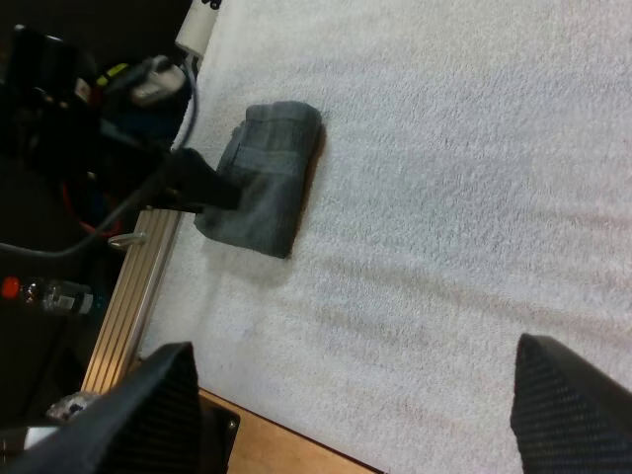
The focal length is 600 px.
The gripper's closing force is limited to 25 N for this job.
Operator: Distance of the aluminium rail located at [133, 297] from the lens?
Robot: 740 millimetres
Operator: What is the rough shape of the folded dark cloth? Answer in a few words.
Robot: Roughly rectangular
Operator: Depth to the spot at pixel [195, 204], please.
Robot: 599 millimetres
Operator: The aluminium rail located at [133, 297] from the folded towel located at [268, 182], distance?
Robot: 262 millimetres
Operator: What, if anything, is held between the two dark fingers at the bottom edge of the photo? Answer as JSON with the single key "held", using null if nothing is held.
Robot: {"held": null}
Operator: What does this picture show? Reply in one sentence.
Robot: A wrist-camera view looks over a table covered in pale textured fabric, with a folded dark grey cloth on it and black robot equipment along the left side.
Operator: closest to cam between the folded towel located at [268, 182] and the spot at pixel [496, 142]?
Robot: the spot at pixel [496, 142]
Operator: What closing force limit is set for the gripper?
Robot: The gripper's closing force limit is 25 N.
